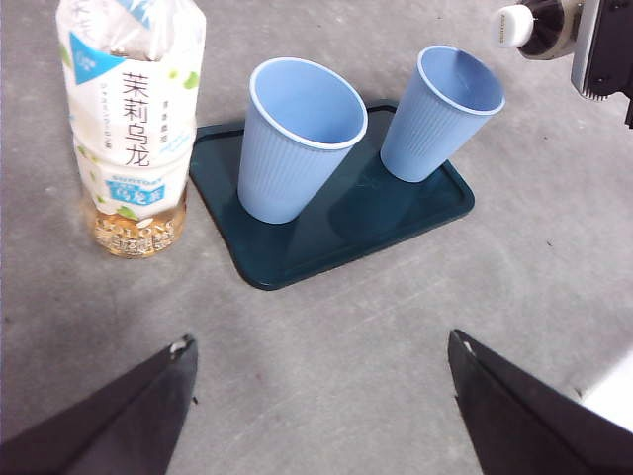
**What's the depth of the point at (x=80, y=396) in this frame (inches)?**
10.4 in

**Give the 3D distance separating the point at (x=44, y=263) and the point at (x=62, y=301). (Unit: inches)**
1.2 in

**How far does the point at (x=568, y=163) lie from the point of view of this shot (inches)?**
22.6 in

